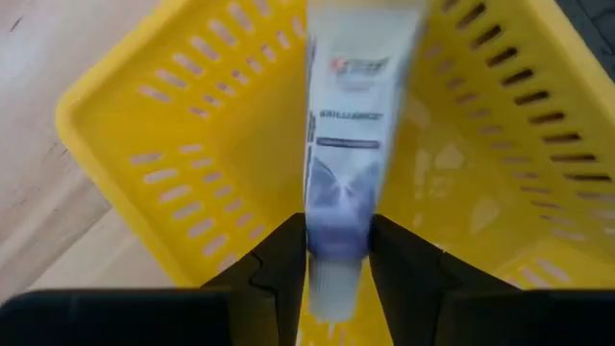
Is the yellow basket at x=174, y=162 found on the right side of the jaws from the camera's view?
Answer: no
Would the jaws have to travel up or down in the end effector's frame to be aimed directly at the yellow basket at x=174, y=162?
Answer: up
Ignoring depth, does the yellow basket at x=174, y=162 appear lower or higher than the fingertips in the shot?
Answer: higher
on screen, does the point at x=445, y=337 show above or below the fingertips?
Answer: below
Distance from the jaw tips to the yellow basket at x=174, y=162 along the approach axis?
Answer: 0.5 cm
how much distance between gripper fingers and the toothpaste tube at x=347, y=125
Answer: 4.0 cm
